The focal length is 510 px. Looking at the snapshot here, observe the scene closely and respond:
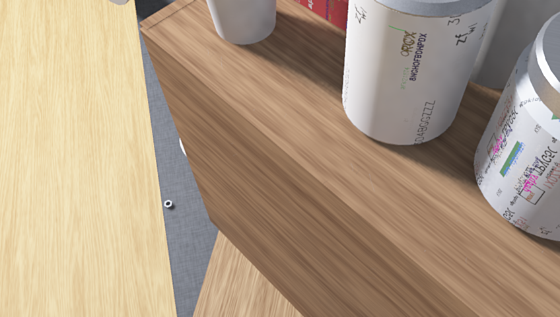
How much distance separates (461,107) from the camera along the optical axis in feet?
1.102

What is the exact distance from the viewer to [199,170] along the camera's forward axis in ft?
1.760

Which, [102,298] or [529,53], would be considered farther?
[102,298]

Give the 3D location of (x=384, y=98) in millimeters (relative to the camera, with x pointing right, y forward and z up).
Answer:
(59, 286, 33)

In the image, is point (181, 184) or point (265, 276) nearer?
point (265, 276)

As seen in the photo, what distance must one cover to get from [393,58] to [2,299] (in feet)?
4.992

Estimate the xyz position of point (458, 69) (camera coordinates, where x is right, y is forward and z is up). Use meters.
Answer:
(0.094, 0.268, 0.047)

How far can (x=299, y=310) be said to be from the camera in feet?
1.932

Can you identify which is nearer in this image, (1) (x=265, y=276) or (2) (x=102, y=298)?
(1) (x=265, y=276)

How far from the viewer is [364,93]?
29.5 cm

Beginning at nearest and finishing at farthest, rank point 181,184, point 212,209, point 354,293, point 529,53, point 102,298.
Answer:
point 529,53 < point 354,293 < point 212,209 < point 181,184 < point 102,298

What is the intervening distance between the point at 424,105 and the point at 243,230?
0.314 meters

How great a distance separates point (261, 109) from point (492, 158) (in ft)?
0.487

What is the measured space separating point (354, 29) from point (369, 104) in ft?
0.158

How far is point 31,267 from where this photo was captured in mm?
1495

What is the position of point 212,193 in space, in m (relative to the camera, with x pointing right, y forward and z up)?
(-0.074, 0.557, -0.038)

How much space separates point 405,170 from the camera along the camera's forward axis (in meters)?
0.311

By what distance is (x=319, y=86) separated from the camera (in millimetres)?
353

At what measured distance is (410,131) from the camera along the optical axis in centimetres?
30.5

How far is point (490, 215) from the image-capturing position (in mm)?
292

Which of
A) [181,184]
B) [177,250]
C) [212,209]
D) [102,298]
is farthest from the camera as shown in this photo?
[102,298]

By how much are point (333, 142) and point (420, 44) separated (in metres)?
0.097

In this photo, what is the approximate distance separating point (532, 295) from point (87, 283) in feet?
4.598
